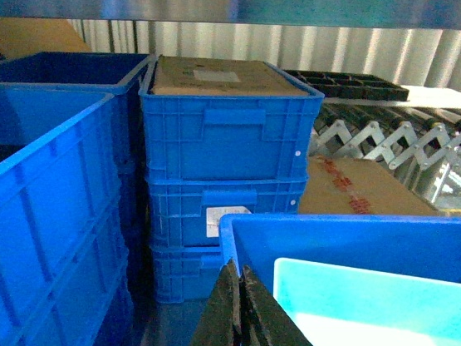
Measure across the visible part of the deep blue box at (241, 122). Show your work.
Actual size ≈ 30.1 cm
Edge pixels: (145, 120), (311, 125)
Size in pixels = √((311 - 145)² + (125 - 120)²) = 166 px
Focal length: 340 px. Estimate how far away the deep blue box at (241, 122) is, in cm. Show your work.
Depth = focal length · actual size / size in pixels = 340 · 30.1 / 166 = 61.7 cm
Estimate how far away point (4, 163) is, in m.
0.30
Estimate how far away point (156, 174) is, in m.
0.62
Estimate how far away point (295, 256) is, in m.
0.53
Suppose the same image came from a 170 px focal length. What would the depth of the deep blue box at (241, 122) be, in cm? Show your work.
Depth = focal length · actual size / size in pixels = 170 · 30.1 / 166 = 30.8 cm
